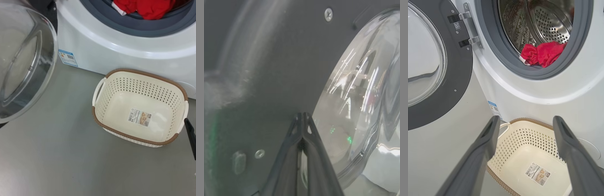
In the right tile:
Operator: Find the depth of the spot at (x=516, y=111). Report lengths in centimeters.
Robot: 56.6 centimeters
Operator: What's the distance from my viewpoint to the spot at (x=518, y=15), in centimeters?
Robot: 68.6 centimeters
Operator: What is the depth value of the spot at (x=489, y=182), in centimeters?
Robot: 48.8 centimeters
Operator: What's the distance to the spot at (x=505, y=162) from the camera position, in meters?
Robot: 0.528 meters
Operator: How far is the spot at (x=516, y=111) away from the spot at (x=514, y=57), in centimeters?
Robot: 21.8 centimeters
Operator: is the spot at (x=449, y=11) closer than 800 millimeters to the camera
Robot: yes
